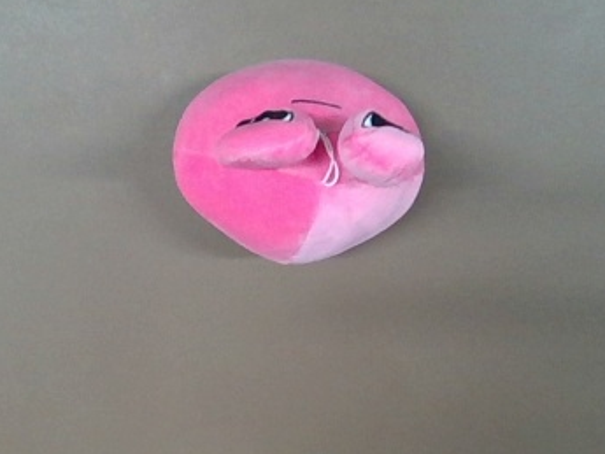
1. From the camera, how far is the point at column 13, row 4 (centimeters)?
About 55 cm.
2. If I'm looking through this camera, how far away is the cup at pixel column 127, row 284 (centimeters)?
I can't tell, because I don't see any cup.
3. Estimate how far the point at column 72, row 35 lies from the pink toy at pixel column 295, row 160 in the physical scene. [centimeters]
It comes to 26 cm.
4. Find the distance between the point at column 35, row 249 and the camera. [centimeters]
Approximately 59 cm.
